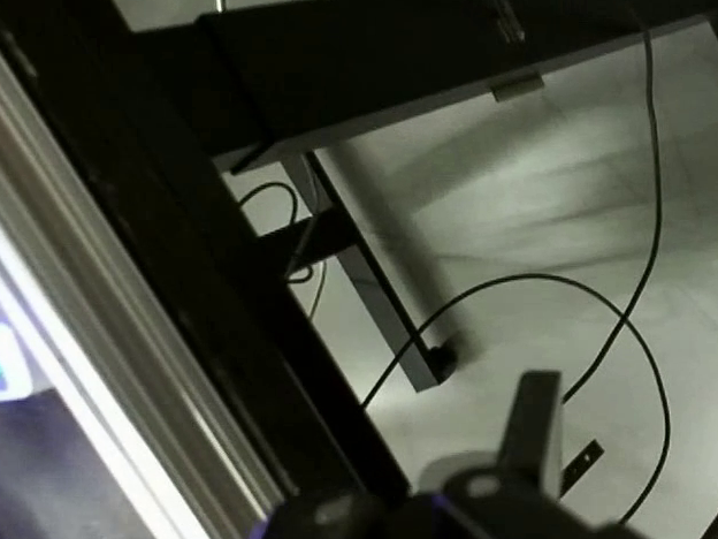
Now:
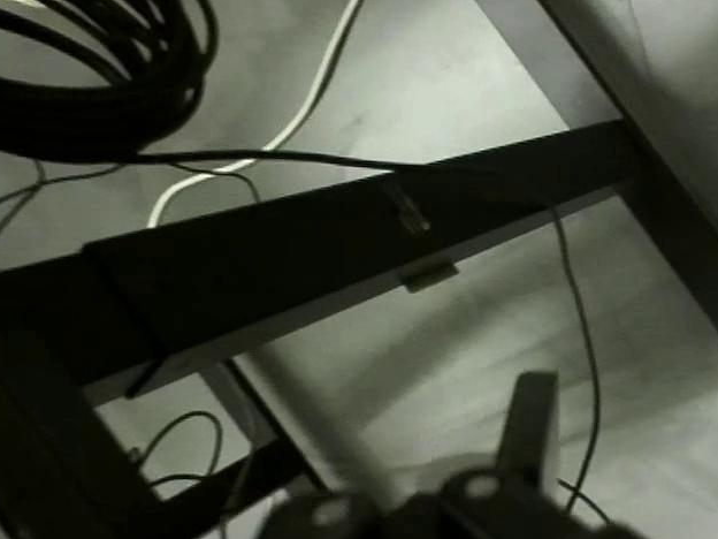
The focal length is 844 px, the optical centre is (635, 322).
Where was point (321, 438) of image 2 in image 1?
[375, 213]
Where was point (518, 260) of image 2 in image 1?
[593, 71]
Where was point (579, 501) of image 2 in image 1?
[615, 318]
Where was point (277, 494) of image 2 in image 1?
[330, 261]
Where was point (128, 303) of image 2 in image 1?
[242, 82]
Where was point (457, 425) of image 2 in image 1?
[508, 224]
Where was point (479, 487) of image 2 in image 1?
on the gripper
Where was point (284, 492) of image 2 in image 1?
[337, 260]
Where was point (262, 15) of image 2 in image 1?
out of view
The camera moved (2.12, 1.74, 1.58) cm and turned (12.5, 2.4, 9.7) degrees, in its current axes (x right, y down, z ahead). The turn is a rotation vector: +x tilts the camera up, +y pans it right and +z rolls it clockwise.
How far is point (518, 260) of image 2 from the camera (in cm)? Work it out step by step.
Same point in image 1: (593, 71)
Lens distortion: small
With the camera's turn undone = (593, 71) rotated by (-12.5, -2.4, -9.7) degrees = (535, 274)
Parallax in x = 535 - 518 = 17 px
Pixels from centre = 535 - 635 = -100 px
Depth = (focal length × move right - pixels from centre × move ahead) / parallax = (844 × 2.12 - (-100) × 1.58) / 17 = (1789.28 - (-158)) / 17 = 1947.28 / 17 = 114.5 cm
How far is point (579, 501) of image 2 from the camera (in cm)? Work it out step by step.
Same point in image 1: (615, 318)
Lens distortion: small
With the camera's turn undone = (615, 318) rotated by (-12.5, -2.4, -9.7) degrees = (594, 511)
Parallax in x = 594 - 579 = 15 px
Pixels from centre = 594 - 635 = -41 px
Depth = (focal length × move right - pixels from centre × move ahead) / parallax = (844 × 2.12 - (-41) × 1.58) / 15 = (1789.28 - (-64.78)) / 15 = 1854.06 / 15 = 123.6 cm
